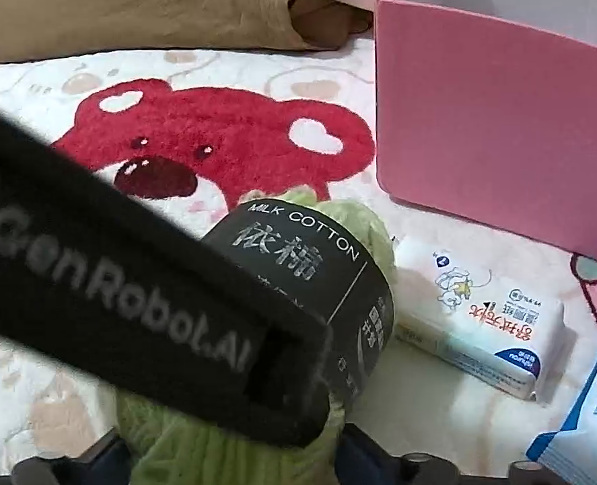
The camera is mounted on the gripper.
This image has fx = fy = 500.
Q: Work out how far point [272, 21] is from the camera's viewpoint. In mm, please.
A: The camera is 376 mm from point [272, 21].
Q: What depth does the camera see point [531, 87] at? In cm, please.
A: The camera is 18.4 cm from point [531, 87].
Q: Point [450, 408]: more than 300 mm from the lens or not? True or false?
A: False
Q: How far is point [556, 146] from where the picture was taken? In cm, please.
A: Point [556, 146] sits about 19.7 cm away.
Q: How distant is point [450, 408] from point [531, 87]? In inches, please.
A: About 5.2 in, straight-line.
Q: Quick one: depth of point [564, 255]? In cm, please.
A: Around 23.2 cm.
